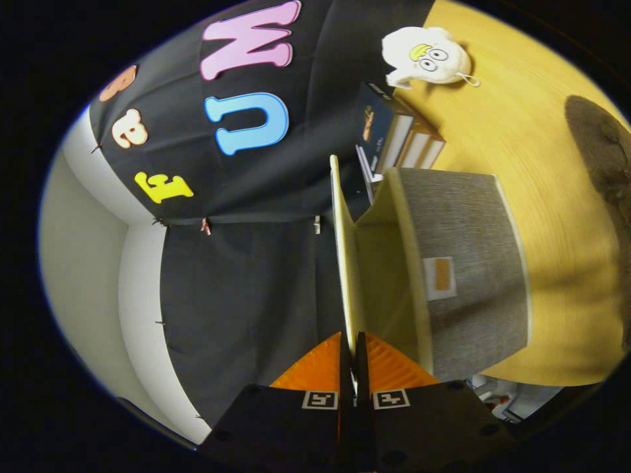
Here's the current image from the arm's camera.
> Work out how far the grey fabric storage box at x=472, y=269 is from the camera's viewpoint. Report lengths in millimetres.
157 millimetres
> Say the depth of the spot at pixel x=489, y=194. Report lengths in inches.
7.6 inches
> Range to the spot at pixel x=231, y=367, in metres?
0.879 metres
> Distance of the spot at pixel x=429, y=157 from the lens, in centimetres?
34.8 centimetres
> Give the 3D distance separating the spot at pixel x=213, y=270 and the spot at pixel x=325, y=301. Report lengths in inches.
26.4 inches
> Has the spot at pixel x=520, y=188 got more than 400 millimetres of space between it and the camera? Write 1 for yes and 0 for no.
0
